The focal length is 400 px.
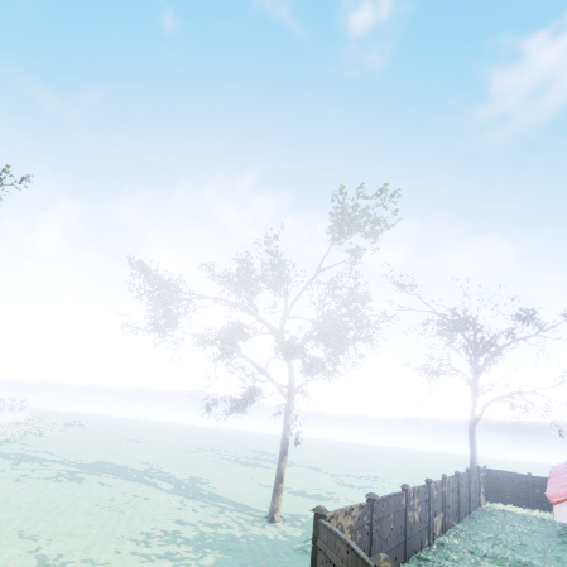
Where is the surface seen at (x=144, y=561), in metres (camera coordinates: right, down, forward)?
(-4.02, 8.04, 10.84)

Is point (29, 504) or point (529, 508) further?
point (529, 508)

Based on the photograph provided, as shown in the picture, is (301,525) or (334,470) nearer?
(301,525)

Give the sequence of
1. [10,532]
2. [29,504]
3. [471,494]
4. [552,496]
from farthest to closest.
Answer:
[471,494], [29,504], [10,532], [552,496]

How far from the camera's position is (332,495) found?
25393mm

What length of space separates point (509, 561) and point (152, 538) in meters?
13.4

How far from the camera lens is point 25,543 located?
10828 mm

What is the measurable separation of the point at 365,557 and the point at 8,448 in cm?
2952

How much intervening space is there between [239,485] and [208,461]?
988 cm

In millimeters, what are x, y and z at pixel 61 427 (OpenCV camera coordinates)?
(-26994, 17675, 45892)

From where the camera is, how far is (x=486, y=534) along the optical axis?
1935cm

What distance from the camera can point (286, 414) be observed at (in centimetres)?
1898

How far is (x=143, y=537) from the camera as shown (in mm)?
12760

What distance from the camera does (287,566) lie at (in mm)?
12094

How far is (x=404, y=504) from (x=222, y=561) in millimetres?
6456

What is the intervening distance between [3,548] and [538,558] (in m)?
19.6

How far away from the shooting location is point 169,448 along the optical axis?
3903 cm

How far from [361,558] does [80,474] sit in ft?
65.5

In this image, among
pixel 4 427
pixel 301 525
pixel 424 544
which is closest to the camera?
pixel 424 544

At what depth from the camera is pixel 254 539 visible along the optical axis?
14360 millimetres

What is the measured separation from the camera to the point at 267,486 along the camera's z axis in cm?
2567

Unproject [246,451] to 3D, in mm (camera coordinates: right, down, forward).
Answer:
(-4441, 19858, 45629)

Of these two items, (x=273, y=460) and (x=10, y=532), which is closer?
(x=10, y=532)
